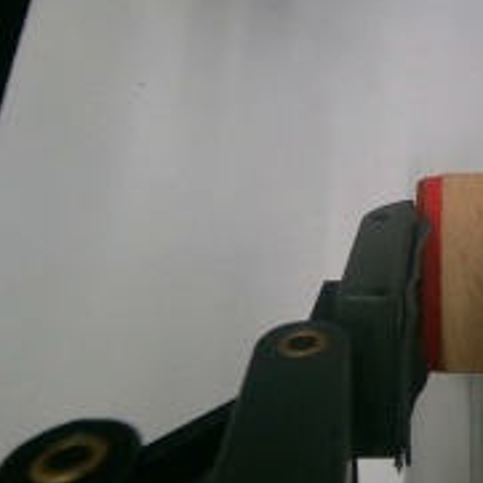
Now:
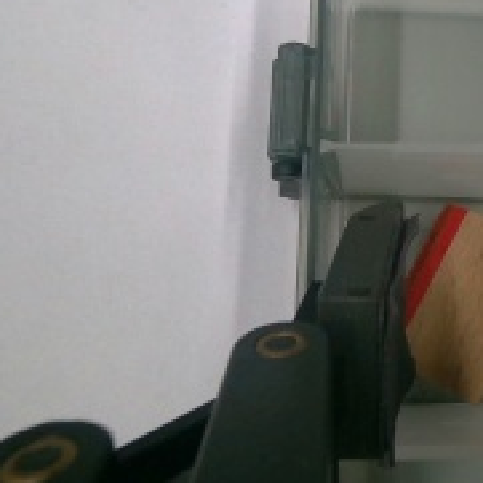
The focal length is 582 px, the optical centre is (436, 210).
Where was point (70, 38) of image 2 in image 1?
[281, 239]
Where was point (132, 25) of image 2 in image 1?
[322, 229]
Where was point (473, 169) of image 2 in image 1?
out of view
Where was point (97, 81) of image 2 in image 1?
[300, 269]
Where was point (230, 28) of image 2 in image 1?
hidden
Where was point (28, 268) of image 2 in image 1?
hidden
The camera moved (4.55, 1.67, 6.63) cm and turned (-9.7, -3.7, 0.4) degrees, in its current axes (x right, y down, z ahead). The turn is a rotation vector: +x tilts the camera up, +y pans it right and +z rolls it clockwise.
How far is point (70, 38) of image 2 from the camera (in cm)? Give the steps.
In image 1: (281, 239)
Lens distortion: small
With the camera's turn undone = (281, 239) rotated by (9.7, 3.7, -0.4) degrees = (320, 141)
Shift in x = 320 - 70 = 250 px
Pixels from centre = 320 - 436 = -116 px
Depth = (focal length * move right - pixels from centre * move ahead) / shift = (582 * 4.55 - (-116) * 6.63) / 250 = (2648.1 - (-769.08)) / 250 = 3417.18 / 250 = 13.7 cm
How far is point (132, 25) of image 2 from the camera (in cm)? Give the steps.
In image 1: (322, 229)
Lens distortion: small
With the camera's turn undone = (322, 229) rotated by (9.7, 3.7, -0.4) degrees = (360, 131)
Shift in x = 360 - 132 = 228 px
Pixels from centre = 360 - 436 = -76 px
Depth = (focal length * move right - pixels from centre * move ahead) / shift = (582 * 4.55 - (-76) * 6.63) / 228 = (2648.1 - (-503.88)) / 228 = 3151.98 / 228 = 13.8 cm
